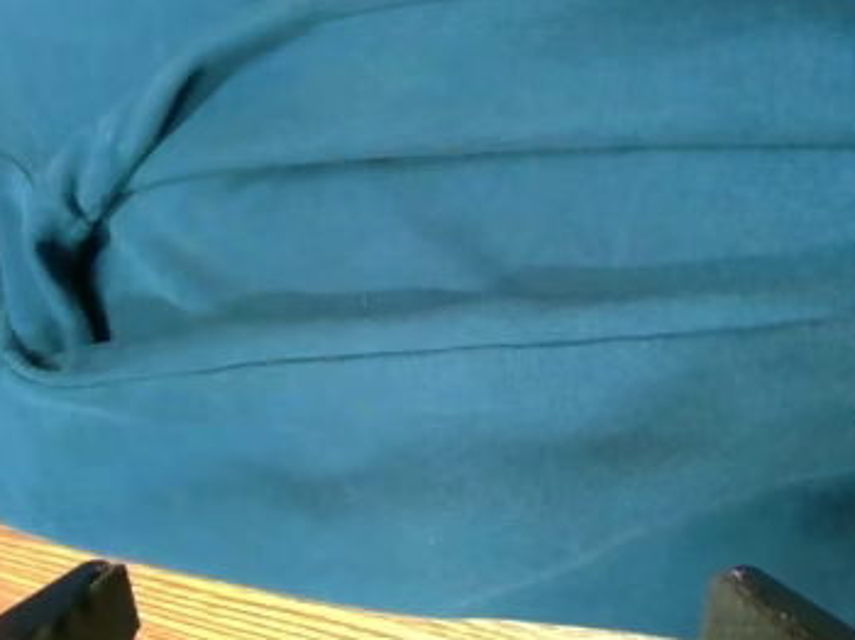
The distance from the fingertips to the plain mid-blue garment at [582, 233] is 16.5cm.
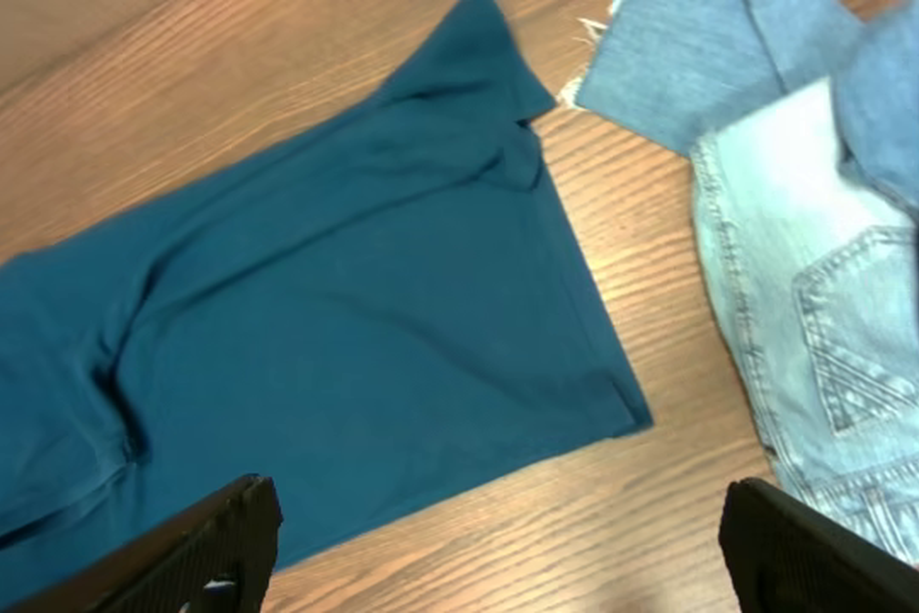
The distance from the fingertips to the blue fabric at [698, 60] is 41.8cm.
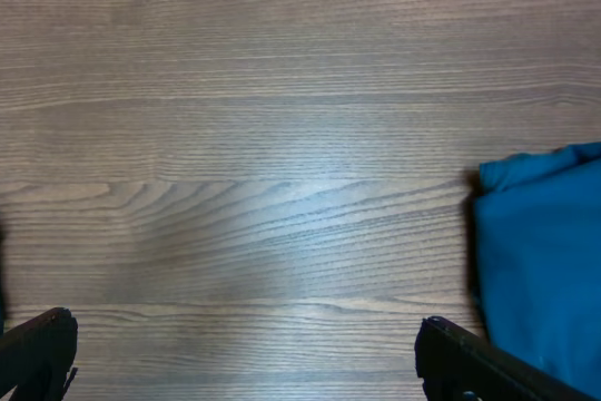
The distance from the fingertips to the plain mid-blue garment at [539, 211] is 38.0cm.
